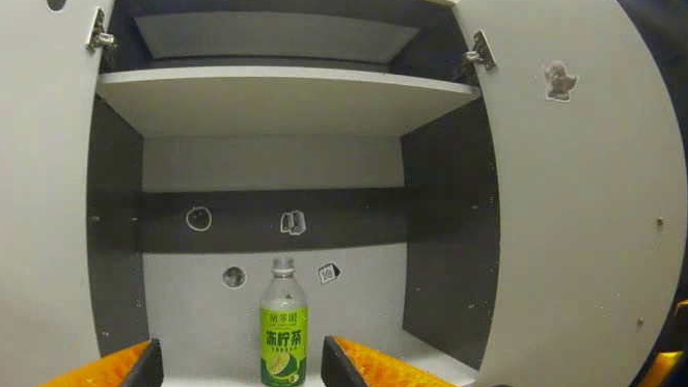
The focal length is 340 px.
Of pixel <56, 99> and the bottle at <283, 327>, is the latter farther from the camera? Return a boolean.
True
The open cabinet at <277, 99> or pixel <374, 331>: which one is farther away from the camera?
Pixel <374, 331>
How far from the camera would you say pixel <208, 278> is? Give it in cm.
48.5 centimeters
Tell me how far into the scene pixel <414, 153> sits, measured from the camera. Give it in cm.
58.5 centimeters
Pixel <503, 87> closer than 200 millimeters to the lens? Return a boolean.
False
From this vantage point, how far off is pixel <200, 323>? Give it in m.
0.472 meters
